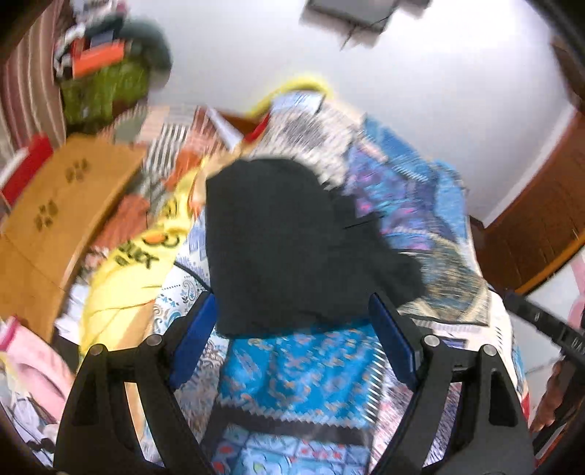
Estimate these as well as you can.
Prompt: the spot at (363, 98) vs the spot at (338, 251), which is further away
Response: the spot at (363, 98)

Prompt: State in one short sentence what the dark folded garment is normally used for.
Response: It is normally worn as clothing.

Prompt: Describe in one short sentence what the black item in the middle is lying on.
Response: It is lying on a colourful patterned fabric.

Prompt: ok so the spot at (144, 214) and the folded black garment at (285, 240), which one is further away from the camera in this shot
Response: Farther: the spot at (144, 214)

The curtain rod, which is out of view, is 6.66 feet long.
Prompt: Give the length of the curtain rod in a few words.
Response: 6.66 feet

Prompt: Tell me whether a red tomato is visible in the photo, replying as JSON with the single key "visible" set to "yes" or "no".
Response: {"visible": "no"}

